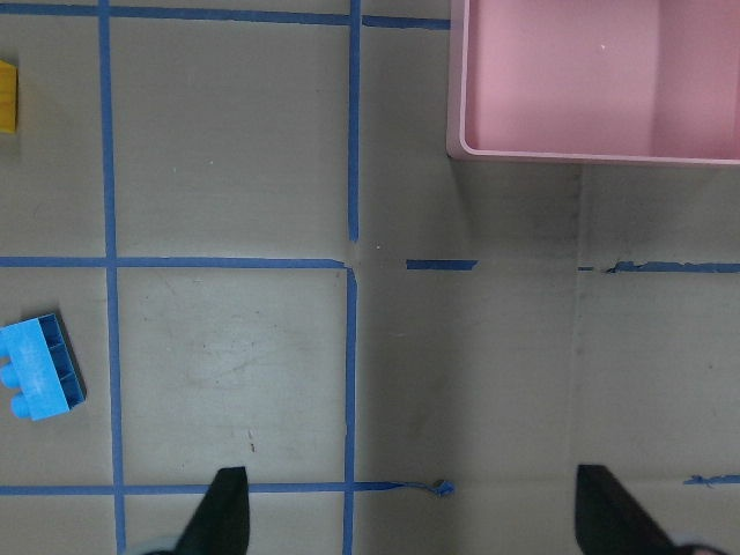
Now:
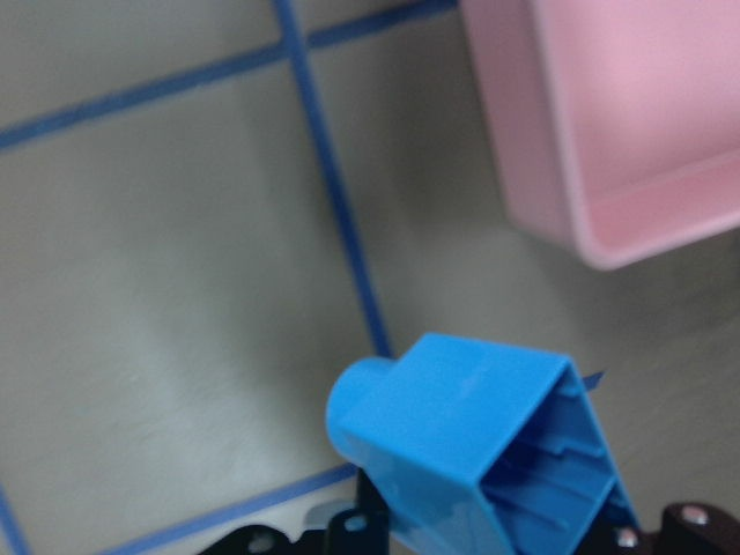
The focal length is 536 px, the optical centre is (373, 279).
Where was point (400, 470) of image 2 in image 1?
on the gripper
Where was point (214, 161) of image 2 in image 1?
[270, 83]
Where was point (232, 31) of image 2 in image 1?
[303, 21]
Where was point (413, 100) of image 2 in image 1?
[386, 88]
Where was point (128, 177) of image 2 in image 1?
[222, 76]
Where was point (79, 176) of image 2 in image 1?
[197, 66]
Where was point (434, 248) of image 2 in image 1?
[373, 173]
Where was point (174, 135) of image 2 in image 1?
[254, 63]
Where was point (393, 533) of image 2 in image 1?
on the gripper
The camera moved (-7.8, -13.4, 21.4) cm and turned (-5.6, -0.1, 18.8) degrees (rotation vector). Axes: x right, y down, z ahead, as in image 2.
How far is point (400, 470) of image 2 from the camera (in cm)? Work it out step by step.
Same point in image 1: it moves with the camera, so can't triangulate
Depth ≈ 11.0 cm
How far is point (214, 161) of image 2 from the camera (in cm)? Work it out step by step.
Same point in image 1: (270, 83)
Lens distortion: small
With the camera's turn undone = (270, 83) rotated by (5.6, 0.1, -18.8) degrees = (198, 68)
Parallax in y = 68 - 161 = -93 px
Pixels from centre = 68 - 279 = -211 px
Depth = (focal length * move down - pixels from centre * move ahead) / parallax = (536 * (-13.4) - (-211) * 21.4) / (-93) = (-7182.4 - (-4515.4)) / (-93) = -2667 / (-93) = 28.7 cm
